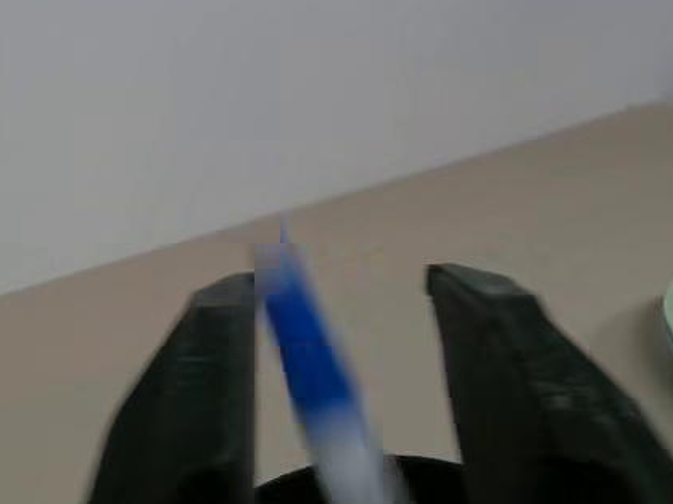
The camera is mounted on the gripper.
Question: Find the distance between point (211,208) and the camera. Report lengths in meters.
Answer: Looks like 0.653 m.

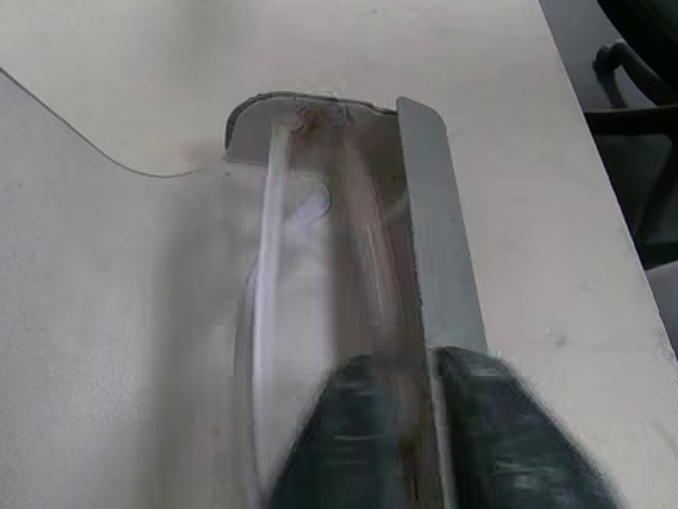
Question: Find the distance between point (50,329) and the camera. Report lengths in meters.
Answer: Looks like 0.130 m.

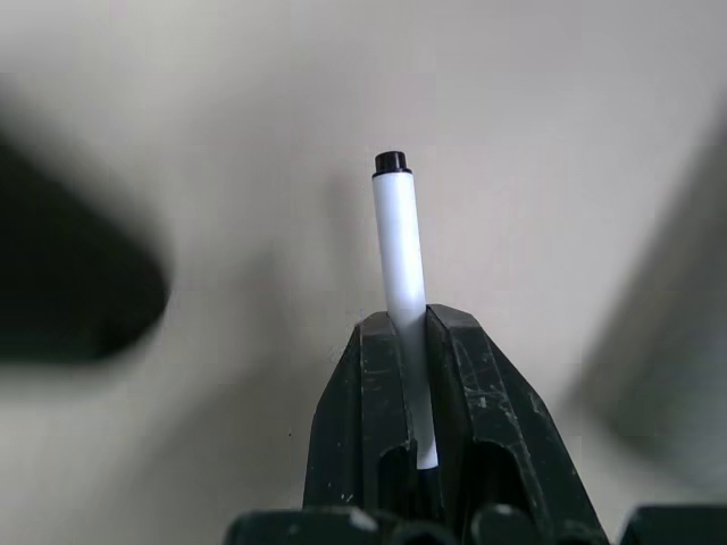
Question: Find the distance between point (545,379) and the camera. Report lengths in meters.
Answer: Looks like 0.123 m.

